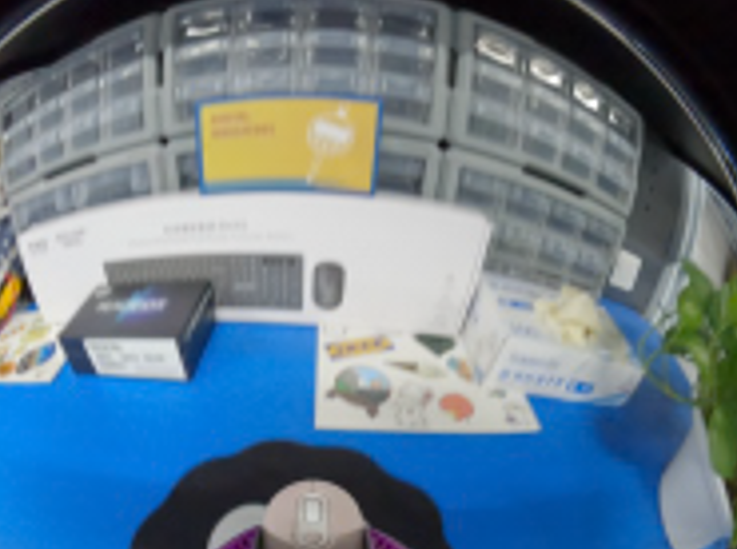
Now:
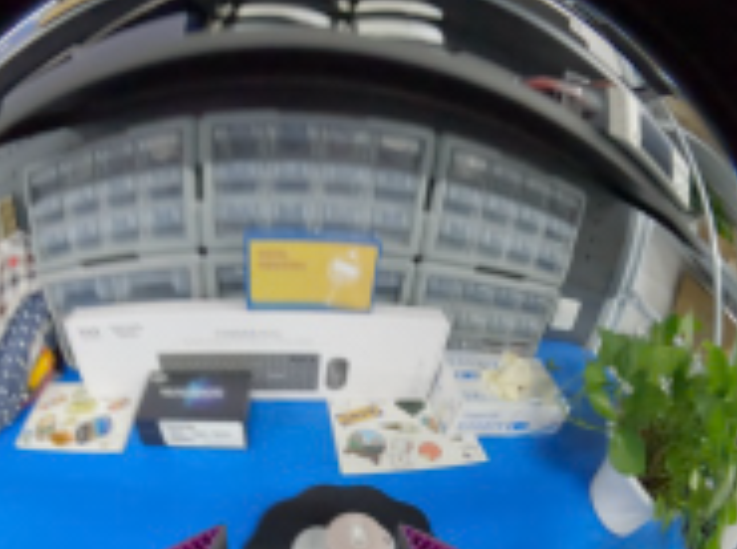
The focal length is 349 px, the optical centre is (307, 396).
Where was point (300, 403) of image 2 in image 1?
[279, 327]
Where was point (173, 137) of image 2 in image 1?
[135, 34]
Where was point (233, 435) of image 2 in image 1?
[167, 360]
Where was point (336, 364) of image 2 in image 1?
[327, 270]
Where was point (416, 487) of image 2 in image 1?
[428, 458]
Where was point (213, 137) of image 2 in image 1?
[176, 24]
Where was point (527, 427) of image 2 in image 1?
[592, 391]
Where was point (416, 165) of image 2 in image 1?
[429, 35]
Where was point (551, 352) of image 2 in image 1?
[610, 312]
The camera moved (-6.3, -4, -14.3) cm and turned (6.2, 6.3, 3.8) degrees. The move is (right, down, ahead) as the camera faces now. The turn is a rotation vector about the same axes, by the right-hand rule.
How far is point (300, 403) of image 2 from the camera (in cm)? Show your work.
Same point in image 1: (279, 327)
Lens distortion: small
Without the rotation = (279, 327) rotated by (-6.2, -6.3, -3.8) degrees = (237, 368)
Shift in x = 237 - 300 = -63 px
Pixels from centre = 237 - 307 = -70 px
Depth = (focal length * move right - pixels from centre * move ahead) / shift = (349 * (-6.3) - (-70) * (-14.3)) / (-63) = (-2198.7 - 1001) / (-63) = -3199.7 / (-63) = 50.8 cm
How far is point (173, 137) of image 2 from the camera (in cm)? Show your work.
Same point in image 1: (135, 34)
Lens distortion: too large to triangulate
Estimated depth ≈ 30.8 cm
